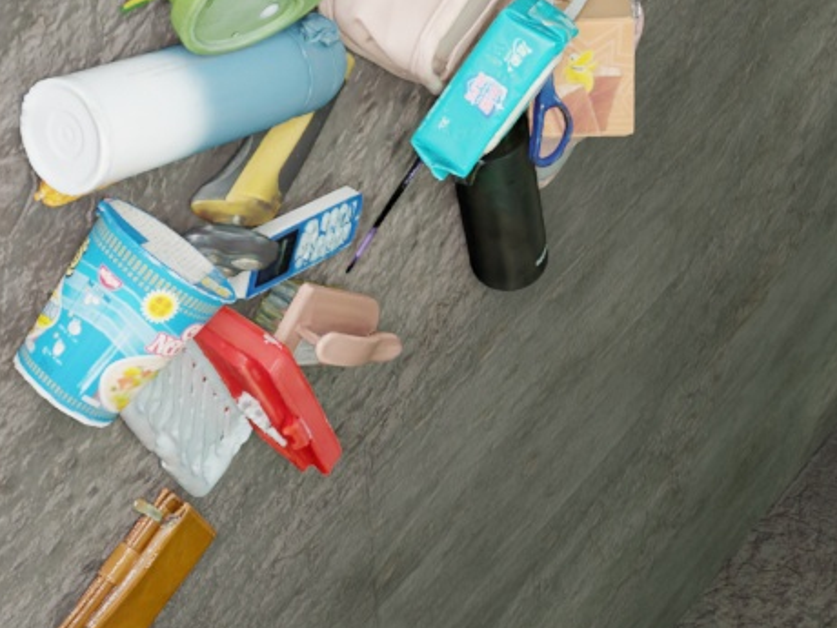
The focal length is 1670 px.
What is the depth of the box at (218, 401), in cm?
116.0
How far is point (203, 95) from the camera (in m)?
0.918
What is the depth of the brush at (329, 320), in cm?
123.1
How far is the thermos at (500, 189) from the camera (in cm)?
132.3
